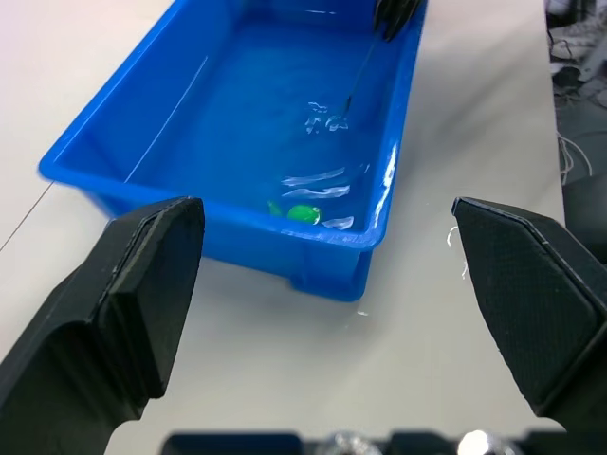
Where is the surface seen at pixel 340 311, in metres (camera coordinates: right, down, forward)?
(0.026, 0.058, 0.251)

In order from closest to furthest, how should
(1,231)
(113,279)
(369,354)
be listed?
1. (113,279)
2. (369,354)
3. (1,231)

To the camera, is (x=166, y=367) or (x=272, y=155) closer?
(x=166, y=367)

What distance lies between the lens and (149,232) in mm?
68

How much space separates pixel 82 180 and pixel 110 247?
0.607 feet

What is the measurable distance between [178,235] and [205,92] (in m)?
0.302

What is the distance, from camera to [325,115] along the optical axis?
1.074 ft

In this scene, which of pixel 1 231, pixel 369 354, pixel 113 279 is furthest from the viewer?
pixel 1 231

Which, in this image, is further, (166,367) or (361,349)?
(361,349)

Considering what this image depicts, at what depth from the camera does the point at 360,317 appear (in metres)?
0.248

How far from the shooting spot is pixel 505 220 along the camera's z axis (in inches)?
3.01

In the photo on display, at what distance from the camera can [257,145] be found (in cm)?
31.2

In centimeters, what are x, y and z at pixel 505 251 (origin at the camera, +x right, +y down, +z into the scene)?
(4.2, 0.5, 7.5)

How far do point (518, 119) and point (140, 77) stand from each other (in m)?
0.341

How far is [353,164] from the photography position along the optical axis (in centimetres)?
29.7

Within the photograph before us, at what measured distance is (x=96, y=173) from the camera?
253mm

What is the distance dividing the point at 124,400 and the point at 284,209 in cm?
21.8

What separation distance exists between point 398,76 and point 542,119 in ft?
0.639

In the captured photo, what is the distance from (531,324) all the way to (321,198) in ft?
0.719

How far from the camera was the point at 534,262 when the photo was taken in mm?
67

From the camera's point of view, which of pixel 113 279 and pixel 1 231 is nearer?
pixel 113 279

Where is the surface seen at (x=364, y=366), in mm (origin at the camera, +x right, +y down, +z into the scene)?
(39, 88, 232)

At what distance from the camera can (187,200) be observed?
3.32 inches
